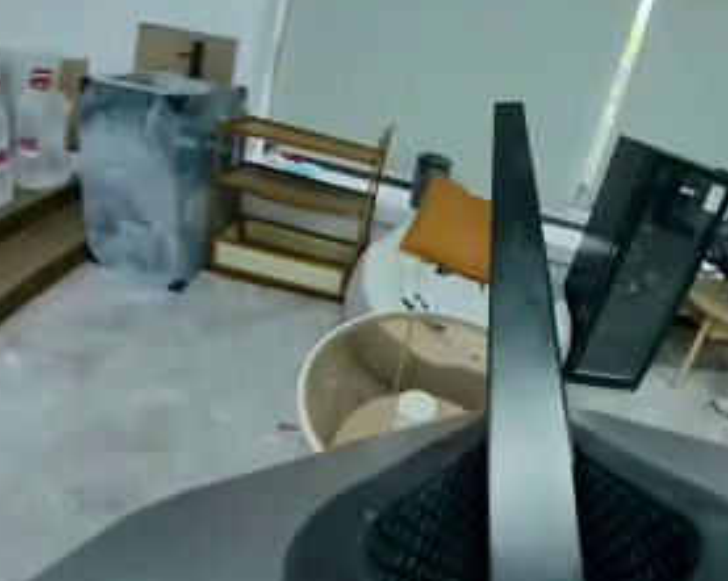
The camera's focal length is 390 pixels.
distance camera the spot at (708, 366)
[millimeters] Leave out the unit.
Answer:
1629
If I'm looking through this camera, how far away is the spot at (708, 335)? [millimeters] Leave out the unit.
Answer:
1341
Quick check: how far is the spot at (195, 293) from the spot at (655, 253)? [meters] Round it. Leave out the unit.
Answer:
1.85
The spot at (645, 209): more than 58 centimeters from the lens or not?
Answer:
yes
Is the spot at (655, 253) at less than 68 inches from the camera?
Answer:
yes
